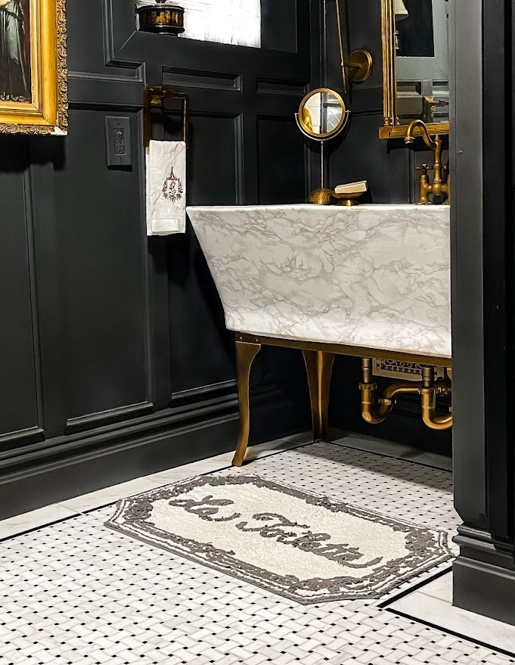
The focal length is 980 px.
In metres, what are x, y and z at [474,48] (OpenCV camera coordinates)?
(0.50, -0.65, 2.25)

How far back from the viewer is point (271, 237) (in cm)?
331

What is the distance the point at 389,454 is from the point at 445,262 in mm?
1239

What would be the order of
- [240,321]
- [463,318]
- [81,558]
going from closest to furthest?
1. [463,318]
2. [81,558]
3. [240,321]

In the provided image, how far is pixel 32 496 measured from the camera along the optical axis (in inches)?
131

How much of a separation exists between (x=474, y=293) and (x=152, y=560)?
122 centimetres

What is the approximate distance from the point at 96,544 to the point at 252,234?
1.14 meters

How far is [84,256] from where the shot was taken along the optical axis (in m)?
3.45

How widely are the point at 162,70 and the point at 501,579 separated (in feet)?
7.21

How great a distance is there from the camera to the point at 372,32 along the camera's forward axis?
393 centimetres

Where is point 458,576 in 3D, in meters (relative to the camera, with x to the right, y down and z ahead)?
(0.50, 0.61, 2.46)

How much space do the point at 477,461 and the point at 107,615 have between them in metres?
1.00

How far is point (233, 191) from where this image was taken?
3908mm

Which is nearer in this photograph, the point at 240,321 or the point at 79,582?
the point at 79,582

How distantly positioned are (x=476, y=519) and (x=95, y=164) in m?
1.84

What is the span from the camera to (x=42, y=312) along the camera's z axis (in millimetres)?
3342

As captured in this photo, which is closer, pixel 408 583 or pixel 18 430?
pixel 408 583

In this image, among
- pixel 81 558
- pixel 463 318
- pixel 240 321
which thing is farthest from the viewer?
pixel 240 321

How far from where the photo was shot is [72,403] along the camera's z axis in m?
3.45

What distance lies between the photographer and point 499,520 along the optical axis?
235 cm

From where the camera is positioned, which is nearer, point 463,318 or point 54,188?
point 463,318

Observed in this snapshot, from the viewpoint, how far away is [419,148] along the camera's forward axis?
3.79m

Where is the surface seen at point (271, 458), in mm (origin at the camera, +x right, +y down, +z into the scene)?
(57, 493, 3870)
